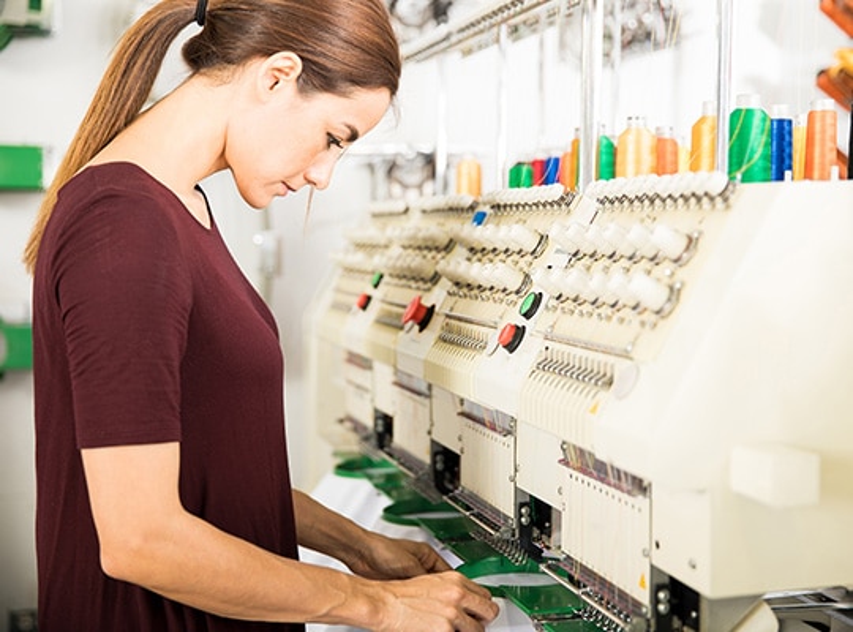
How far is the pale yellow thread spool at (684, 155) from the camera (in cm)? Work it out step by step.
Edge pixels: (684, 143), (684, 173)
Physical size ~ 5.3 cm
Apparent size = 173 - 143 = 30 px
Focal length ~ 1090 px
Depth = focal length * physical size / apparent size = 1090 * 5.3 / 30 = 192.6 cm
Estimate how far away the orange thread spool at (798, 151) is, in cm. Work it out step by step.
Edge pixels: (800, 114), (798, 180)
Physical size ~ 10.6 cm
Apparent size = sqrt((800 - 798)**2 + (180 - 114)**2) = 66 px
Depth = focal length * physical size / apparent size = 1090 * 10.6 / 66 = 175.1 cm
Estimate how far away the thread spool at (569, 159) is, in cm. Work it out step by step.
Edge pixels: (575, 128), (571, 191)
Physical size ~ 12.0 cm
Apparent size = sqrt((575 - 571)**2 + (191 - 128)**2) = 63 px
Depth = focal length * physical size / apparent size = 1090 * 12.0 / 63 = 207.6 cm
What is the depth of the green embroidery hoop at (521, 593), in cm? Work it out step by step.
Edge pixels: (477, 560), (573, 615)
Physical size ~ 17.3 cm
Apparent size = sqrt((573 - 477)**2 + (615 - 560)**2) = 111 px
Depth = focal length * physical size / apparent size = 1090 * 17.3 / 111 = 169.9 cm
